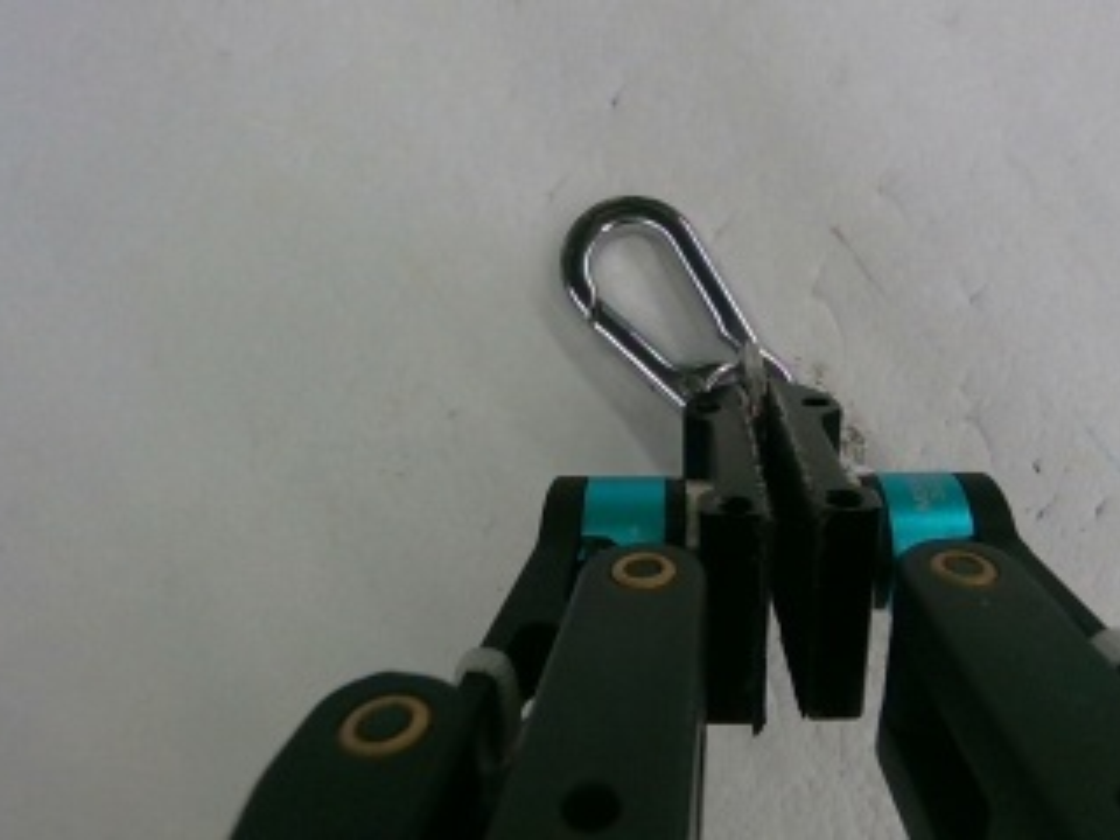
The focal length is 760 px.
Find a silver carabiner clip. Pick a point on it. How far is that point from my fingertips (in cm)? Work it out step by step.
Where the fingertips would meet: at (734, 463), depth ≈ 11.2 cm
Silver carabiner clip: at (631, 215), depth ≈ 12.6 cm
Forward = object depth - fingertip depth = 12.6 - 11.2 = 1.4 cm
Right of the fingertips ≈ -1.6 cm
Down from the fingertips ≈ -4.0 cm
Total distance = sqrt(forward^2 + right^2 + down^2) = sqrt(1.4^2 + (-1.6)^2 + (-4.0)^2) = 4.5 cm
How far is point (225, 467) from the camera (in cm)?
12.4
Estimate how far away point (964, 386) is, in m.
0.129
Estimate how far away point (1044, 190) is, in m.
0.131
